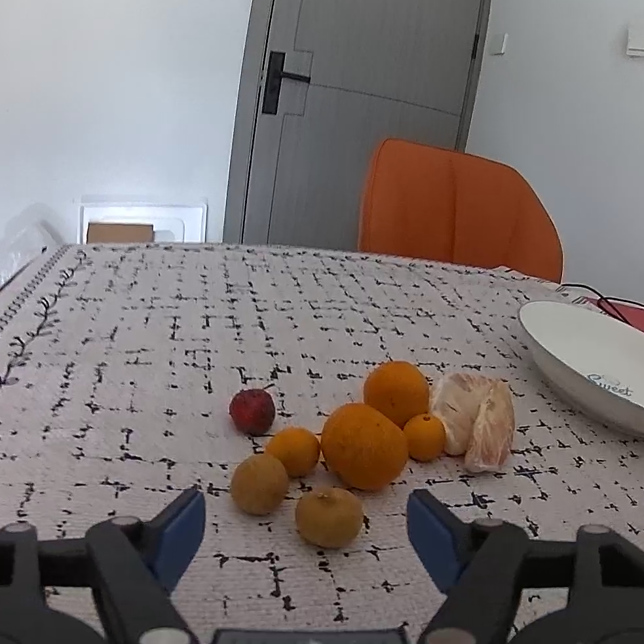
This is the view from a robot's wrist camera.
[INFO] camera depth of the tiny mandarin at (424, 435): 25 cm
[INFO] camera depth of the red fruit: 25 cm
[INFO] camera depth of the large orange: 22 cm
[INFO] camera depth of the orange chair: 89 cm
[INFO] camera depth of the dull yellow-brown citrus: 19 cm
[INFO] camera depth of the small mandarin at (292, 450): 23 cm
